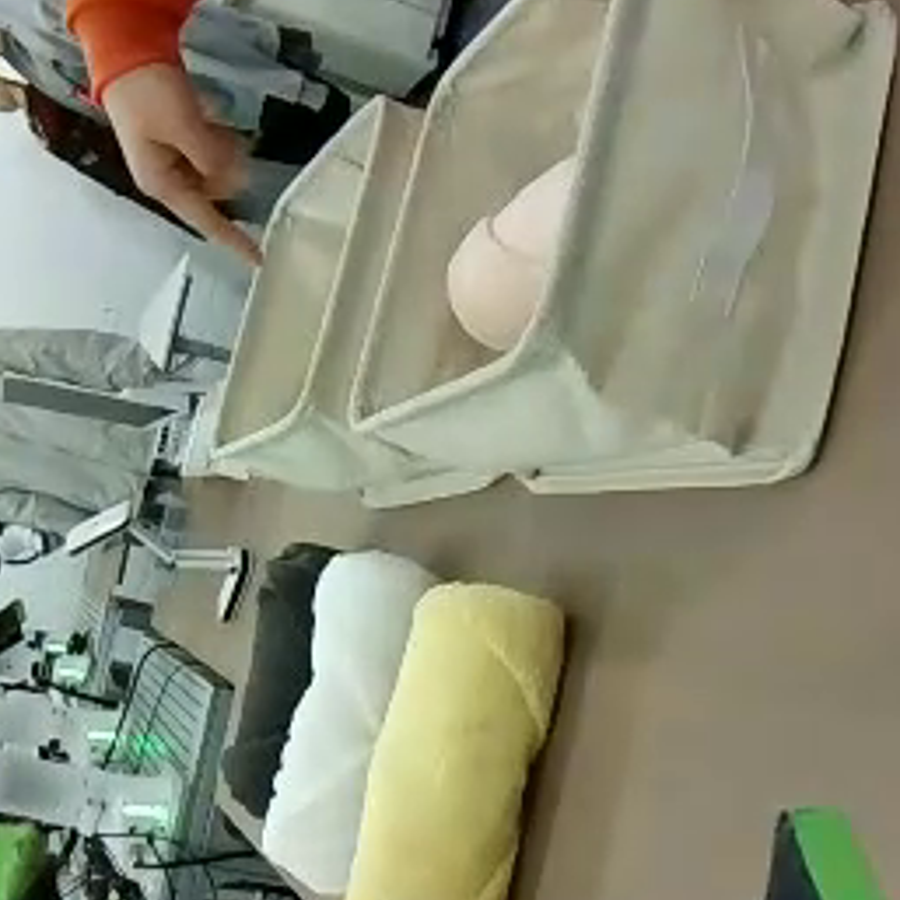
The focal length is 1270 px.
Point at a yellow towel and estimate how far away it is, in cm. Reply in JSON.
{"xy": [474, 705], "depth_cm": 61.1}
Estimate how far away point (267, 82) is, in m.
2.582
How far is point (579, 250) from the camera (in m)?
0.444
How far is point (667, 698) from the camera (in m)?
0.546
